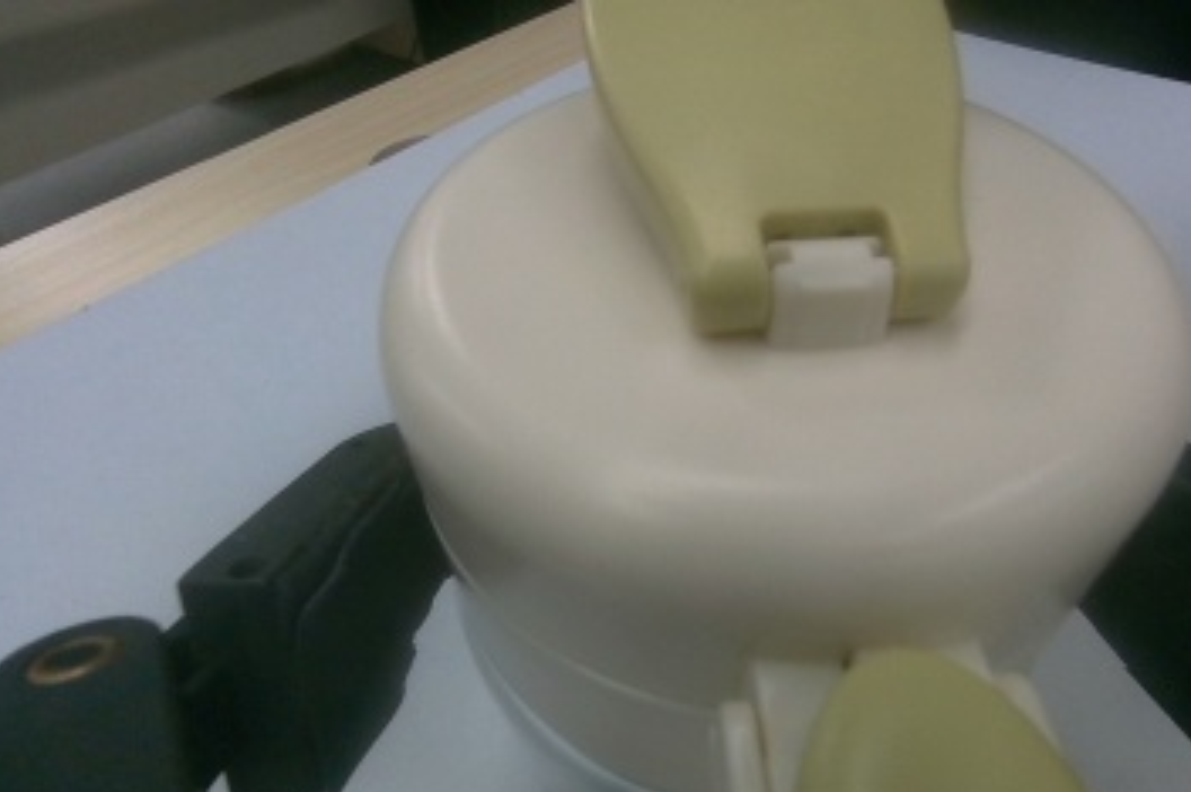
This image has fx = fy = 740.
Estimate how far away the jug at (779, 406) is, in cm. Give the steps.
Physical span ≈ 6.5 cm
Endpoints: (397, 406), (1189, 406)
Span in pixels = 1189 − 397 = 792 px
Depth = focal length × physical span ÷ span in pixels = 740 × 6.5 ÷ 792 = 6.1 cm
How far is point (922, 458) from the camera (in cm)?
5.4
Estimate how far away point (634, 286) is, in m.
0.06
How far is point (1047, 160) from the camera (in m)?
0.08
